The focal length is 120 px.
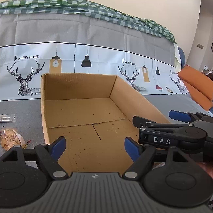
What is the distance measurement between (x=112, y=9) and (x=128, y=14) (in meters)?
0.14

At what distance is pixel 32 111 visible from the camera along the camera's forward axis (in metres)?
0.36

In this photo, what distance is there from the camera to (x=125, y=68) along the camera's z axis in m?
0.74

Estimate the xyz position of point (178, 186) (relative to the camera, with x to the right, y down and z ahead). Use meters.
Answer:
(0.037, 0.039, 0.043)

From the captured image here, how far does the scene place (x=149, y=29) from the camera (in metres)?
0.77

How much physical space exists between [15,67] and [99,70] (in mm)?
440

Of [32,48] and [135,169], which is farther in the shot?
[32,48]

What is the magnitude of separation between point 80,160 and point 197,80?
1359mm

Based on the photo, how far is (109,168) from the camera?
0.26m

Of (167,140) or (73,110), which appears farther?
(73,110)

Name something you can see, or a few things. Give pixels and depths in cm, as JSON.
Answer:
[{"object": "deer-print cloth", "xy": [25, 76], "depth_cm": 45.7}, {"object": "green checked cloth", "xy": [82, 9], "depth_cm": 48.1}]

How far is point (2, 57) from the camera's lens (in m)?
0.37

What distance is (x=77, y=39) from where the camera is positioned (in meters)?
0.55

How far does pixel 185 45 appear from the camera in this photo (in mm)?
1327

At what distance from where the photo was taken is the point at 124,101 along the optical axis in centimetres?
44.0

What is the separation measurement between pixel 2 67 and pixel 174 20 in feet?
5.29

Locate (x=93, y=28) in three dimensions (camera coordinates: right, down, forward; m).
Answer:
(-0.062, -0.428, 0.566)

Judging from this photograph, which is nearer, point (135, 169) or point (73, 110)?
point (135, 169)
